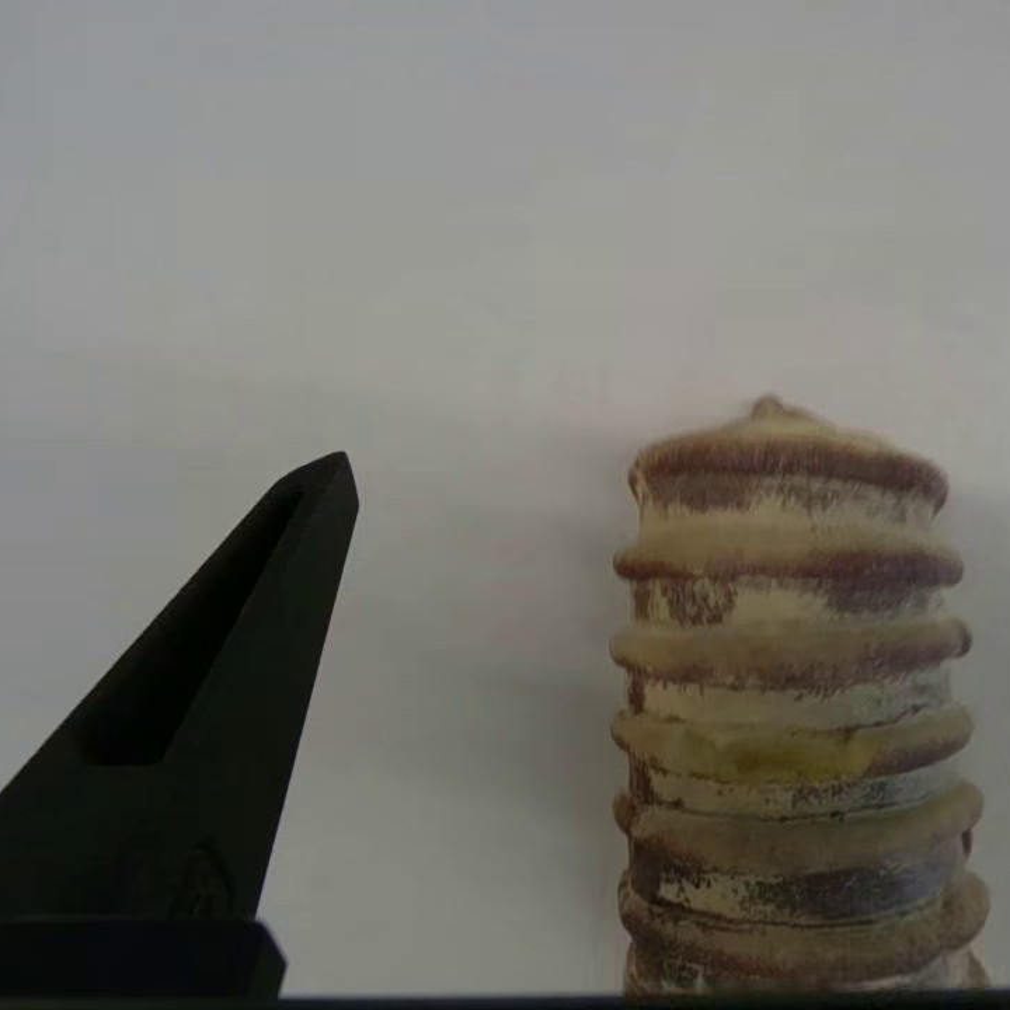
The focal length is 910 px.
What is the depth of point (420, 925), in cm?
21.3
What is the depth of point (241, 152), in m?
0.21
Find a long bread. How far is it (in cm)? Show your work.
Location: (787, 702)
Opposite edges: (623, 701), (950, 689)
Size in pixels = √((950 − 623)² + (701 − 689)²) = 327 px
Real size ≈ 5.8 cm
Distance from the camera = focal length × real size ÷ size in pixels = 910 × 5.8 ÷ 327 = 16.1 cm
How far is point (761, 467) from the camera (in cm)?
15.6
